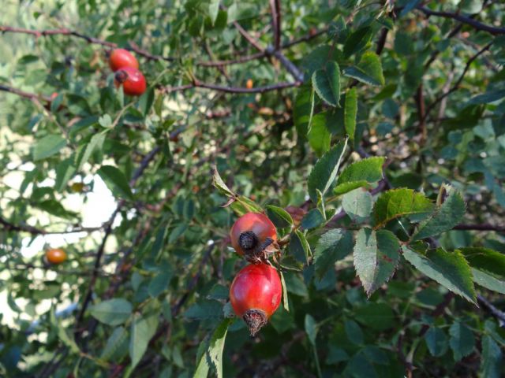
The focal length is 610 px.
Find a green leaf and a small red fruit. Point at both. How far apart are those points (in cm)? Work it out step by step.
Green leaf: pixel (444, 269), depth ≈ 18.4 cm
Small red fruit: pixel (256, 294), depth ≈ 19.1 cm
Gap in the image plane ≈ 5.8 cm
Depth gap = 19.1 − 18.4 = 0.7 cm
Total distance = √(gap in the image plane² + depth gap²) = √(5.8² + 0.7²) = 5.8 cm
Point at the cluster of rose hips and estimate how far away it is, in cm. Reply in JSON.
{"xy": [258, 272], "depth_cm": 19.3}
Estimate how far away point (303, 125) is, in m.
0.242
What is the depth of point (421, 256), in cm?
18.9
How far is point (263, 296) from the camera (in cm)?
19.1
